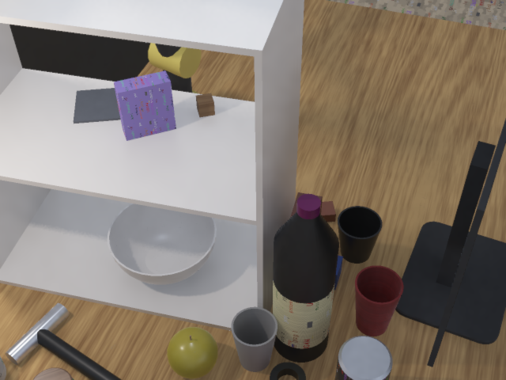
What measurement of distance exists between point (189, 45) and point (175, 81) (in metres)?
0.677

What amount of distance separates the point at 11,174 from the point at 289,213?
45.1 centimetres

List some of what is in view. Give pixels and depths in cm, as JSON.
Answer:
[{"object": "box", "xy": [145, 105], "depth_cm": 98.5}, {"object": "cup", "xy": [358, 227], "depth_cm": 121.0}]

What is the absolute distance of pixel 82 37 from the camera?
1.601 meters

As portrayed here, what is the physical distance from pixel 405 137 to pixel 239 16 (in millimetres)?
751

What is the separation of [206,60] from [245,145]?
2.219ft

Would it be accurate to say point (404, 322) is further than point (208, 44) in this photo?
Yes

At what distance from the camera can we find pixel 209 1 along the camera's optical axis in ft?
2.569

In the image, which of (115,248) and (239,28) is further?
(115,248)

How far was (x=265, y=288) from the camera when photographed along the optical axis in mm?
1024

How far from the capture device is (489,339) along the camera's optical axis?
42.31 inches

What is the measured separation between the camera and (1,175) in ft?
3.177

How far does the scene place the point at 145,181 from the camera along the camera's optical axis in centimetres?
95.6

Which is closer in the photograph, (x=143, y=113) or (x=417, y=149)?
(x=143, y=113)

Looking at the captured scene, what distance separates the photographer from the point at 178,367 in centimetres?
100.6

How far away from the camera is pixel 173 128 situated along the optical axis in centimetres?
103.1

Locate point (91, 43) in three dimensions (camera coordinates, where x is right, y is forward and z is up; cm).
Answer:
(-38.6, 164.4, 35.0)

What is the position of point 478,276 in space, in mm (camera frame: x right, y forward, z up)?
(380, 1160, -146)
